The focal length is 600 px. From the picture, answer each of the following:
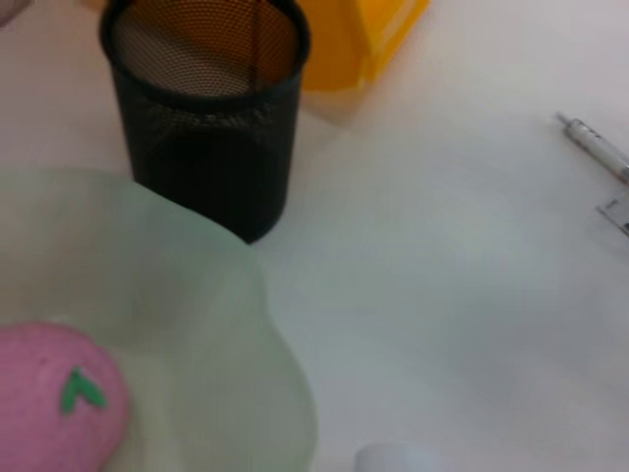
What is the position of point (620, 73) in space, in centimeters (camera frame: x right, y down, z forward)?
(21.5, -11.3, 41.5)

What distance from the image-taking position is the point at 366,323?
28.9 cm

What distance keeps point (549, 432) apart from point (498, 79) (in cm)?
23.1

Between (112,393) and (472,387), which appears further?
(472,387)

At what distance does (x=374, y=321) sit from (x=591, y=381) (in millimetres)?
105

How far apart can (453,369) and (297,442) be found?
10.4 cm

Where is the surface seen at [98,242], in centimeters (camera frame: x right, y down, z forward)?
(-8.9, 0.2, 25.5)

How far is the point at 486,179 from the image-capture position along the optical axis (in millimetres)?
348

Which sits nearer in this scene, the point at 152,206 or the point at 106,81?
the point at 152,206

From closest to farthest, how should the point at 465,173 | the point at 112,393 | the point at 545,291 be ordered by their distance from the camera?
the point at 112,393, the point at 545,291, the point at 465,173

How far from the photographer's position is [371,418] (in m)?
0.26

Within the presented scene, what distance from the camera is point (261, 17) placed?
26.9 cm

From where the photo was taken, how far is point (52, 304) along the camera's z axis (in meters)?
0.27

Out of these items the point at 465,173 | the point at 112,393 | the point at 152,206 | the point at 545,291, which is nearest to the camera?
the point at 112,393

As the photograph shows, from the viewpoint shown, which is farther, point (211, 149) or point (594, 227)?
point (594, 227)

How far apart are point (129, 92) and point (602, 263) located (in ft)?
0.83

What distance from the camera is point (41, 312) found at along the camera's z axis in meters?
0.27

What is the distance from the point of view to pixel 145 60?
268 mm

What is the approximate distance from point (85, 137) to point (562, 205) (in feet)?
0.89

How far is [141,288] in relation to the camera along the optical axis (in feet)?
0.84

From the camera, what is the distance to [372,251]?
12.27 inches

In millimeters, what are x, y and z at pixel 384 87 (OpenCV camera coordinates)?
(49, -96, 381)

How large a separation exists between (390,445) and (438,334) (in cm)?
6.0
